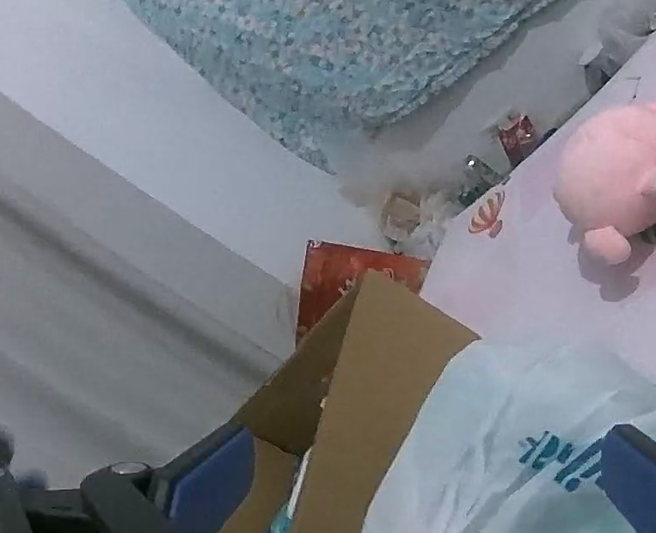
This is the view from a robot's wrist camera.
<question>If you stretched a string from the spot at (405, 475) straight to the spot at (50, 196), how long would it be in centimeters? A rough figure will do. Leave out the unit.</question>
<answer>172</answer>
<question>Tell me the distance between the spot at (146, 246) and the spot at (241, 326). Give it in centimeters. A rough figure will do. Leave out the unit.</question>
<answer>36</answer>
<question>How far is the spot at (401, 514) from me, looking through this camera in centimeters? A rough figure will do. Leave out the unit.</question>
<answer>25</answer>
